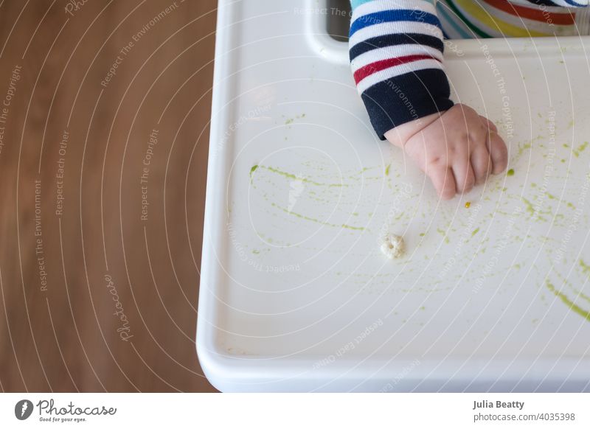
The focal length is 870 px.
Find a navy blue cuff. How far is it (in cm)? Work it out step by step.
Position in the image: (406, 99)
Edges: (368, 113), (448, 84)
Size in pixels = sqrt((448 - 368)**2 + (113 - 84)**2) = 85 px
Real size ~ 6.2 cm
Distance = focal length * real size / size in pixels = 870 * 6.2 / 85 = 63.5 cm
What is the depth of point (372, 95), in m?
0.636
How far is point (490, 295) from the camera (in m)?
0.593
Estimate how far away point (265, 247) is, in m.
0.617
